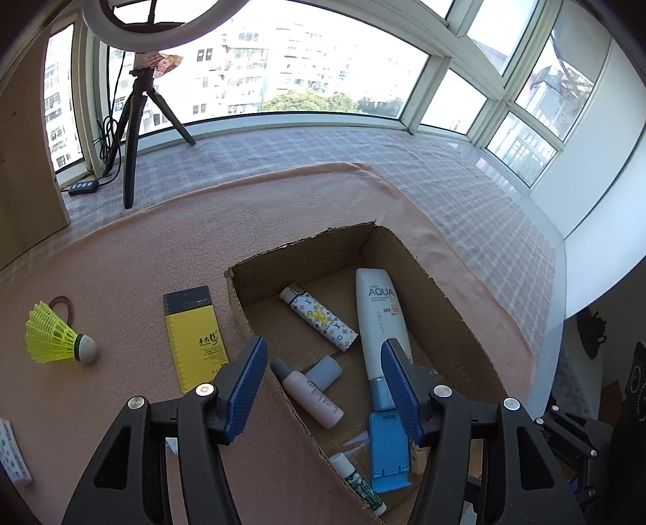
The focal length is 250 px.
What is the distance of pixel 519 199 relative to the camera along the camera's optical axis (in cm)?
81.2

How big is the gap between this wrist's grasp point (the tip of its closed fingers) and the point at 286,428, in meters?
0.110

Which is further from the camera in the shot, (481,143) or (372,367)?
(481,143)

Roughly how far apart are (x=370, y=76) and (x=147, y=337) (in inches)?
30.10

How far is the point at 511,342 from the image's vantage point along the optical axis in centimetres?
30.3

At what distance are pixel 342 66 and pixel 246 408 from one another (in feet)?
2.287

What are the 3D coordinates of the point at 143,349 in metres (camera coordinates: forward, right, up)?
(0.177, -0.167, -0.068)

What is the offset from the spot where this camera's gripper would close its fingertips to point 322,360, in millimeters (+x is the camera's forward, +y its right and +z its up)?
(77, -2, -40)

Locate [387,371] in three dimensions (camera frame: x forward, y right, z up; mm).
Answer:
(102, 28, -43)

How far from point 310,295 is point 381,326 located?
7.4cm

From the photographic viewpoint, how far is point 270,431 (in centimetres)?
17.4

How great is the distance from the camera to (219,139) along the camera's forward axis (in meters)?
0.401

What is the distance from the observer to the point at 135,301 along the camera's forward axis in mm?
198

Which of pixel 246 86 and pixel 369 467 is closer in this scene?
pixel 369 467

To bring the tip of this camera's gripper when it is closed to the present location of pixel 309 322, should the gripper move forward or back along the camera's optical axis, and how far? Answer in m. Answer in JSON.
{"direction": "forward", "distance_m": 0.096}

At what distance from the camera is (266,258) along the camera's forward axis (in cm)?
19.9

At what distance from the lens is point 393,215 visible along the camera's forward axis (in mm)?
385

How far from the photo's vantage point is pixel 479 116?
38.15 inches

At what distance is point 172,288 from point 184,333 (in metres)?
0.053

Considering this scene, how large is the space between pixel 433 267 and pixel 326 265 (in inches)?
6.92

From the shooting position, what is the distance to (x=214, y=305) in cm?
22.4

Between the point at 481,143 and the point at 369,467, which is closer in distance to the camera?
the point at 369,467

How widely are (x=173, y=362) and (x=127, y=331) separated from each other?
2.36 inches

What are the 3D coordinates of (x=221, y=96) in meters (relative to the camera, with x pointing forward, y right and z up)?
(0.379, -0.212, 0.368)

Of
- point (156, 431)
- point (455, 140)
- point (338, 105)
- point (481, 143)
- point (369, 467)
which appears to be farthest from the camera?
point (481, 143)

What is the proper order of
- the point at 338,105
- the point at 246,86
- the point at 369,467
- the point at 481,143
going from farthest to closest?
the point at 481,143 → the point at 338,105 → the point at 246,86 → the point at 369,467

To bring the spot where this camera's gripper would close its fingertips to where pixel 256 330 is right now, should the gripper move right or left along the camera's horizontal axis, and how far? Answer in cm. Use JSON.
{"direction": "left", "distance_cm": 6.2}
